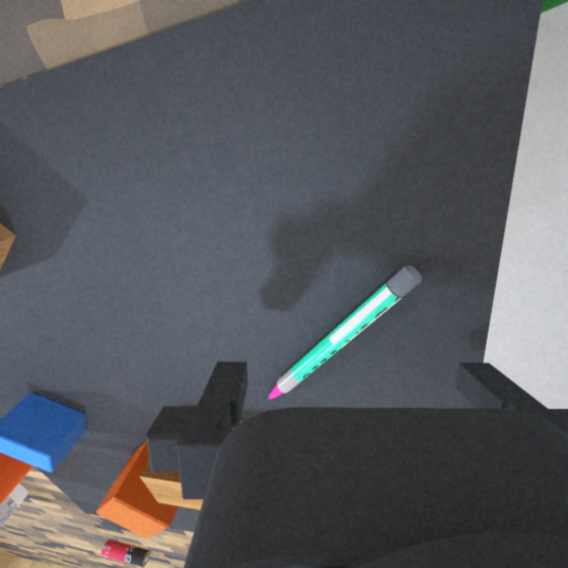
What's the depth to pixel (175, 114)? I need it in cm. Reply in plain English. The camera sees pixel (175, 114) at a depth of 11.6 cm.
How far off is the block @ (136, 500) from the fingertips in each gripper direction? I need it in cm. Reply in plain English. Relative to the gripper's fingertips, the block @ (136, 500) is positioned 13.8 cm to the left, 13.5 cm down and 5.3 cm forward.
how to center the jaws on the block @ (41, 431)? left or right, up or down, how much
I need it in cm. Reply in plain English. Lining the jaws up with the block @ (41, 431) requires a translation of 21.7 cm to the left and 9.4 cm down.
